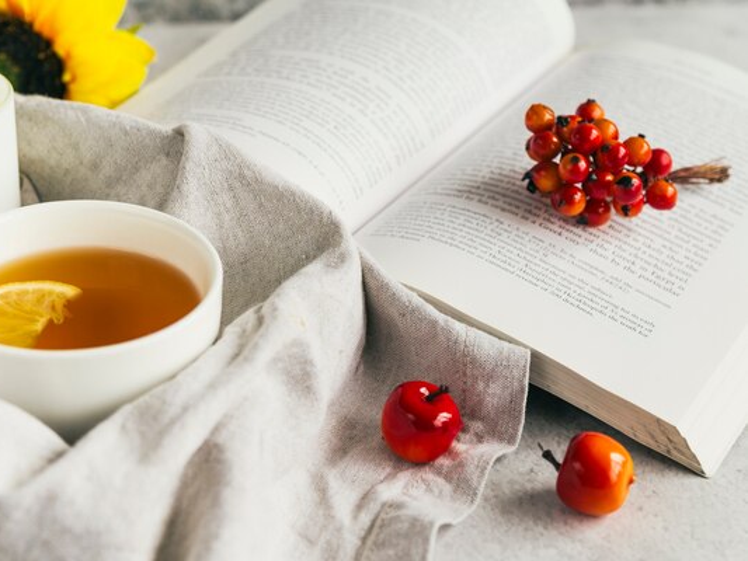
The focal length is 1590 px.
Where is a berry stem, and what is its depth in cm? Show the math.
Position in the image: (700, 173)
Endpoints: (667, 177), (729, 170)
Size in the image = √((729 − 667)² + (177 − 170)²) = 62 px
Actual size ≈ 2.5 cm
Distance from the camera = focal length × actual size ÷ size in the image = 1590 × 2.5 ÷ 62 = 64.1 cm
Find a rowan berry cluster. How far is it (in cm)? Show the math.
Position in the image: (594, 166)
Endpoints: (525, 125), (675, 202)
Size in the image = √((675 − 525)² + (202 − 125)²) = 169 px
Actual size ≈ 6.3 cm
Distance from the camera = focal length × actual size ÷ size in the image = 1590 × 6.3 ÷ 169 = 59.3 cm
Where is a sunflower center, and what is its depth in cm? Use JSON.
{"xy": [9, 52], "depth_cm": 62.6}
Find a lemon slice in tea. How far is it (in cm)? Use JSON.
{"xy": [14, 312], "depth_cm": 49.1}
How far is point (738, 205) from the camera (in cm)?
61.8
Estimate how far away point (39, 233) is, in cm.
51.0
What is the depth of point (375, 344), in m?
0.543
